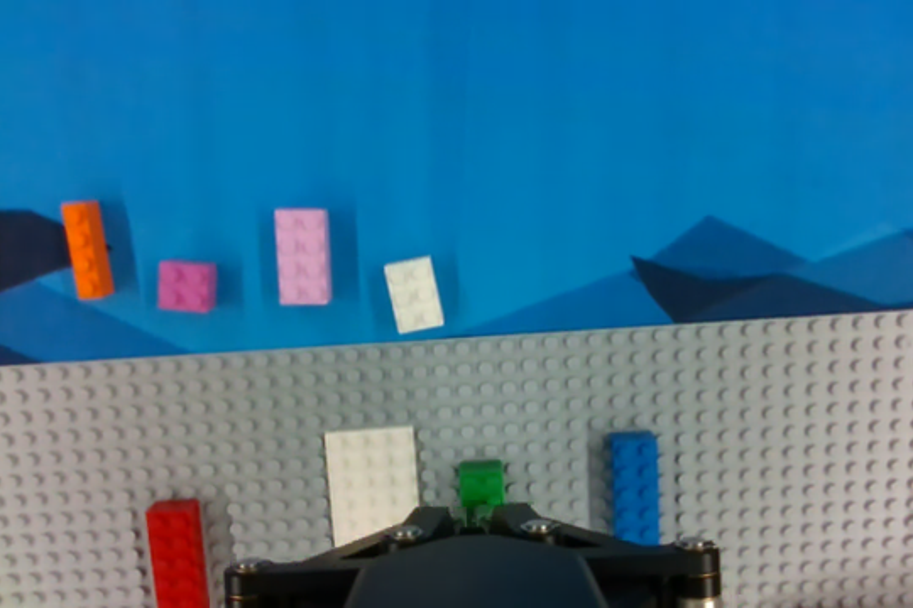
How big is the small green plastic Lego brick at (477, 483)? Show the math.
Actual size: about 1.5 cm
Opposite edges: (461, 485), (503, 482)
Size in the image = sqrt((503 - 461)^2 + (485 - 482)^2) = 42 px
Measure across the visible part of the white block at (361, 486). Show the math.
Actual size: about 3.2 cm
Opposite edges: (330, 489), (416, 481)
Size in the image = sqrt((416 - 330)^2 + (489 - 481)^2) = 86 px
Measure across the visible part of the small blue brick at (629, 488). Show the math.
Actual size: about 1.7 cm
Opposite edges: (613, 489), (658, 487)
Size in the image = sqrt((658 - 613)^2 + (489 - 487)^2) = 45 px
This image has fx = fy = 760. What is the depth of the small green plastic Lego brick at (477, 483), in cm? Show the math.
Distance from the camera = focal length * actual size / size in the image = 760 * 1.5 / 42 = 27.1 cm
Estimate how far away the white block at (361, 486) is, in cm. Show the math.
Distance from the camera = focal length * actual size / size in the image = 760 * 3.2 / 86 = 28.3 cm
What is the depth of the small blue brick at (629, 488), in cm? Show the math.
Distance from the camera = focal length * actual size / size in the image = 760 * 1.7 / 45 = 28.7 cm
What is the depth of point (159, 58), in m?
0.26
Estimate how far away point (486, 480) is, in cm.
27.5
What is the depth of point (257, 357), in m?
0.27
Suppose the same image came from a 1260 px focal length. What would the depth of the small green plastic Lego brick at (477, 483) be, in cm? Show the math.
Distance from the camera = focal length * actual size / size in the image = 1260 * 1.5 / 42 = 45.0 cm
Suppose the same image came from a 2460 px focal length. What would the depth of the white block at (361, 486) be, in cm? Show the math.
Distance from the camera = focal length * actual size / size in the image = 2460 * 3.2 / 86 = 91.5 cm
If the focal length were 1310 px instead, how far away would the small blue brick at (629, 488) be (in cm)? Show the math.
Distance from the camera = focal length * actual size / size in the image = 1310 * 1.7 / 45 = 49.5 cm
